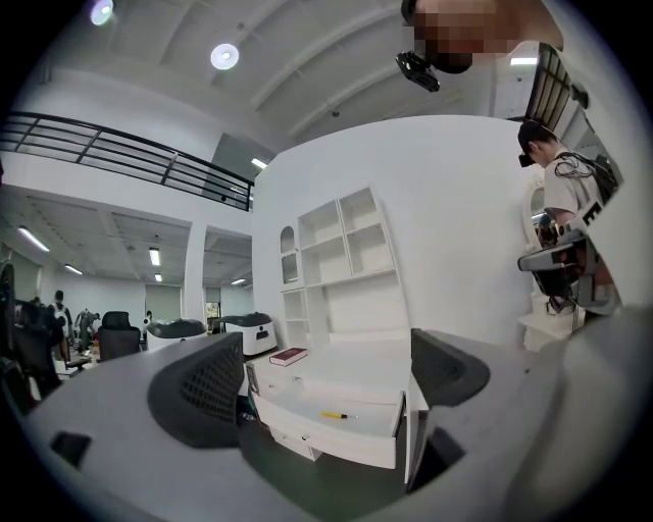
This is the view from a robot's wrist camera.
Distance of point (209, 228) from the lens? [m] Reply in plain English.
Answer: That's 1.92 meters.
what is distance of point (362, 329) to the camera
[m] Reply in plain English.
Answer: I'd say 1.20 meters.
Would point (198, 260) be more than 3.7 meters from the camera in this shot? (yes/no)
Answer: no
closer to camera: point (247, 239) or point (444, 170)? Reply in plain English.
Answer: Point (444, 170) is in front.
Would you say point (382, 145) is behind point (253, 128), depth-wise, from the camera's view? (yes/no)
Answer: no
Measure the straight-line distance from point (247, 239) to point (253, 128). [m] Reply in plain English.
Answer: approx 2.90 meters
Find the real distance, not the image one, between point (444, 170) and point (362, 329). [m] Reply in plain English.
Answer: 1.47 meters or so.
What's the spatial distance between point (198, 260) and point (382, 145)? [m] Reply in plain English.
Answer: approx 2.55 meters
